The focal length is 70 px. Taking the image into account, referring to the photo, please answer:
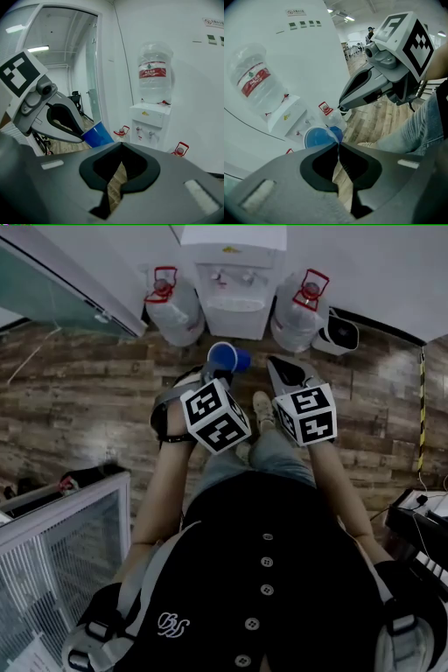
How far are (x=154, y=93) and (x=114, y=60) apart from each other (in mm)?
794

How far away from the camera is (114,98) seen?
0.938m

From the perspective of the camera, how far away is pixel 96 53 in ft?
2.227

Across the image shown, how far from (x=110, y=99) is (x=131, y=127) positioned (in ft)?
1.676

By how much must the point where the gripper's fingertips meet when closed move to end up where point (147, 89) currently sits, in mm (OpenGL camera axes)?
(225, 207, -283)

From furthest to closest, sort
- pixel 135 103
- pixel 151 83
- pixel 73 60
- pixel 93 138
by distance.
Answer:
1. pixel 73 60
2. pixel 135 103
3. pixel 151 83
4. pixel 93 138

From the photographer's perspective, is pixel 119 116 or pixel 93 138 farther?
pixel 119 116

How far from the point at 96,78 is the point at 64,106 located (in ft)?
2.621

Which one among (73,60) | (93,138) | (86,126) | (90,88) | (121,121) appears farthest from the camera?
(73,60)

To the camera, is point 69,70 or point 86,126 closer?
point 86,126

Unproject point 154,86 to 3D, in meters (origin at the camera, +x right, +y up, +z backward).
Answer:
(0.262, 0.163, -0.348)

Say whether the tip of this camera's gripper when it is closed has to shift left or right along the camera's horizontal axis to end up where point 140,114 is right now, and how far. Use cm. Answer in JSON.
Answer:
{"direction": "right", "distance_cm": 19.3}

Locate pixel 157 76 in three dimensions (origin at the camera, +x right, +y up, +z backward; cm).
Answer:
(26.9, 21.8, -31.0)

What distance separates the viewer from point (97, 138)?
0.134 metres

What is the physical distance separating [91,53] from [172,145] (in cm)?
167.9

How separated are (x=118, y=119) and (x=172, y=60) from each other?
0.993m

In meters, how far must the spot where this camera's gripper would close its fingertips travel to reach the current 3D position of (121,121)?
0.942

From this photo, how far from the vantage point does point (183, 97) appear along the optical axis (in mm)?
346

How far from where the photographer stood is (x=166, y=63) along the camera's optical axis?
0.270 meters

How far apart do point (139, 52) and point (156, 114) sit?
45.3 cm

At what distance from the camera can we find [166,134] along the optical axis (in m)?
0.339

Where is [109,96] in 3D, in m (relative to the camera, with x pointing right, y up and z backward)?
(-0.041, 0.213, -0.898)

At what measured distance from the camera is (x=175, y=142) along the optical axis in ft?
1.465

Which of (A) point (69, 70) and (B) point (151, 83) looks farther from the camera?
(A) point (69, 70)

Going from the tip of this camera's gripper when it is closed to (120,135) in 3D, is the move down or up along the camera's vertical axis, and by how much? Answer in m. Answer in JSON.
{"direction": "down", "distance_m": 0.228}

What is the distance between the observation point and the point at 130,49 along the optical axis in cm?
57.2

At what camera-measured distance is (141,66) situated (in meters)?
0.367
